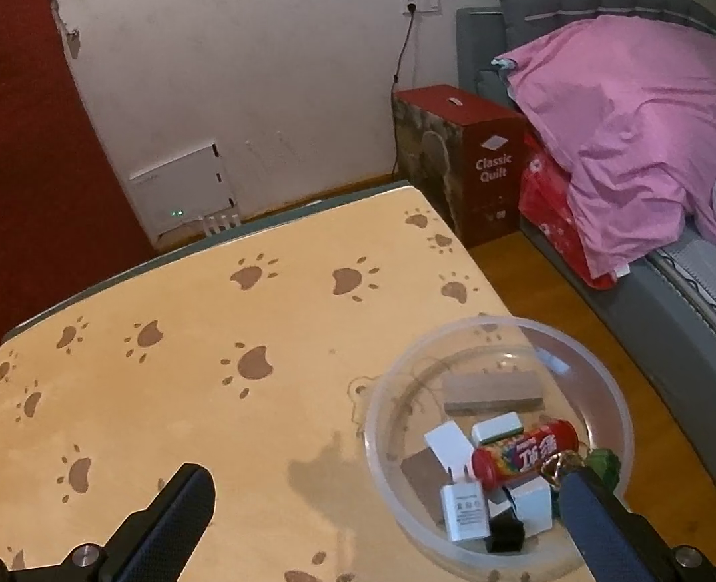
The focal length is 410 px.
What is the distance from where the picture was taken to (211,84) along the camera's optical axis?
1433mm

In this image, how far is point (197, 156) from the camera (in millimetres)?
1599

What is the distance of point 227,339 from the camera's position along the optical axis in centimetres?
44.5

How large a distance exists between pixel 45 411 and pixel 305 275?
1.308 feet

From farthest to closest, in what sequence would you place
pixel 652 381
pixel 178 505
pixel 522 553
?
pixel 652 381, pixel 522 553, pixel 178 505

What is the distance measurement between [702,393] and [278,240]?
1.086 m

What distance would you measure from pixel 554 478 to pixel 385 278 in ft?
0.945

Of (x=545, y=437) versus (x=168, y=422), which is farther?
(x=168, y=422)

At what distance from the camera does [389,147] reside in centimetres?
181.5

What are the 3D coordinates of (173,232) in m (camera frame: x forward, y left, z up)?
(1.766, 0.854, 0.294)

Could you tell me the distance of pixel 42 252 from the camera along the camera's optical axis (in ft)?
2.659

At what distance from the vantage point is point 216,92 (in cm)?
146.1

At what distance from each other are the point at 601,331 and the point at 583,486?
133.8 cm

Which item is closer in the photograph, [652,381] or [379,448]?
[379,448]

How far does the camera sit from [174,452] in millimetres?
354

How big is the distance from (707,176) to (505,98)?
0.832 meters

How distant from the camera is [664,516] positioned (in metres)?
0.731

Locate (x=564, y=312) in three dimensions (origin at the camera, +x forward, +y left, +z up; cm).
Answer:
(127.2, -69.8, -5.7)

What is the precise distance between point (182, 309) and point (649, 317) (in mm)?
1158

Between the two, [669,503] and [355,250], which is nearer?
[355,250]

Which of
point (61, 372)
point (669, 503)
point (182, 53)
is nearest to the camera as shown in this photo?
point (61, 372)

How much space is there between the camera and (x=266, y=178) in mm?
1760

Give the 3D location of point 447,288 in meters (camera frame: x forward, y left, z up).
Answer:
(0.454, -0.100, 0.004)
